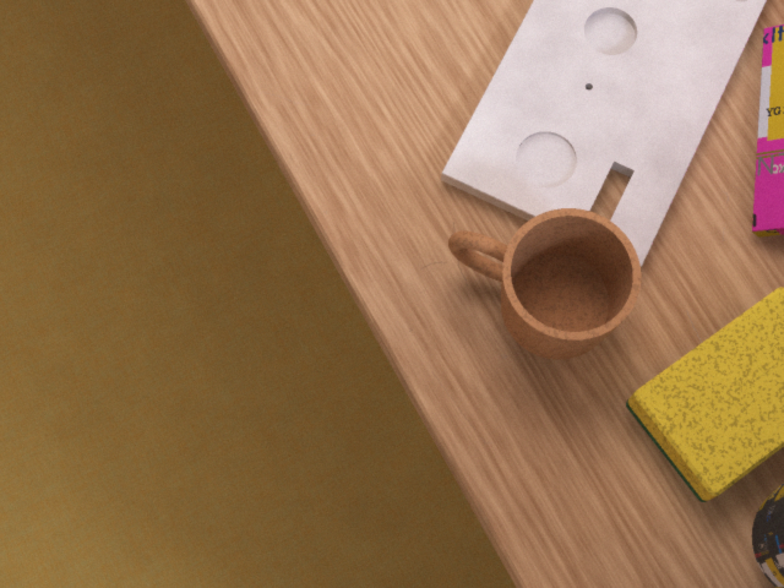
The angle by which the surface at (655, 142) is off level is 0°.
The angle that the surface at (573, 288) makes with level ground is 0°.
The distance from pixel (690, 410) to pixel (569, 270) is 4 in.
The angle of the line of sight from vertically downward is 17°.
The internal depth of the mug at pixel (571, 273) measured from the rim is 2 in.
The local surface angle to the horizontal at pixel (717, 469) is 0°.
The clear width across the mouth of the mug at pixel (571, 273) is 3 in.
